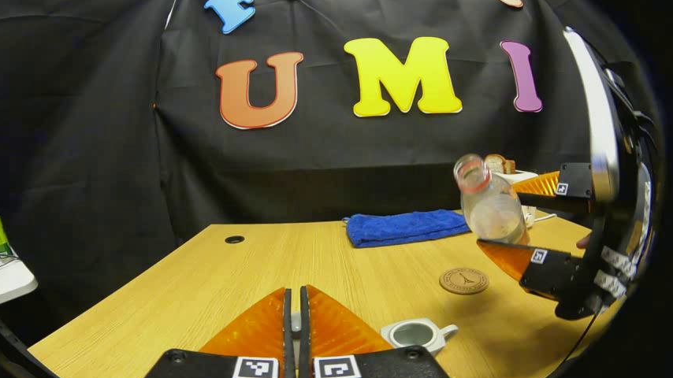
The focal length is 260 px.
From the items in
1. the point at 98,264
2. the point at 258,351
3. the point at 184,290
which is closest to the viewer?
the point at 258,351

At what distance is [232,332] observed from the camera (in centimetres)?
8.8

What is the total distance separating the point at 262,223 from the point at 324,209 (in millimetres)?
212

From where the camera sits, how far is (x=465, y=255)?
18.25 inches

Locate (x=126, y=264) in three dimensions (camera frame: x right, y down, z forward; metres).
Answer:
(-0.673, 0.294, 0.575)

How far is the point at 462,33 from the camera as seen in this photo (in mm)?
650

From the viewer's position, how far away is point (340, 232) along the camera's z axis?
65.7 cm

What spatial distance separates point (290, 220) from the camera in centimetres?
78.7

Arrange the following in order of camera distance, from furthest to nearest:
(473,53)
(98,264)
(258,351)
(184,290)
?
1. (473,53)
2. (98,264)
3. (184,290)
4. (258,351)

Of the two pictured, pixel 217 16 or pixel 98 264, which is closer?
pixel 98 264

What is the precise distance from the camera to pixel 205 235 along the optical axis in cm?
63.4

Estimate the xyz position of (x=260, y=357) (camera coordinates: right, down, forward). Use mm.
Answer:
(-26, 74, 73)

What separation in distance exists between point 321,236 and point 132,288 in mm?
462

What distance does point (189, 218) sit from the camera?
80.8 centimetres

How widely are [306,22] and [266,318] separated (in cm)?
95.7

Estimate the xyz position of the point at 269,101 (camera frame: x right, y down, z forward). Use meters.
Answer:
(-0.204, -0.316, 0.737)

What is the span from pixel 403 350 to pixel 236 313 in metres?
0.317

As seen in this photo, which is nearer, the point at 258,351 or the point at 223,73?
the point at 258,351

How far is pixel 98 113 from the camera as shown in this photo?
1.573ft

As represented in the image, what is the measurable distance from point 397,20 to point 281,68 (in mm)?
460

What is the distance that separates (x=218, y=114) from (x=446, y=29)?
0.876m

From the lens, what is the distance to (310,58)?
719 mm
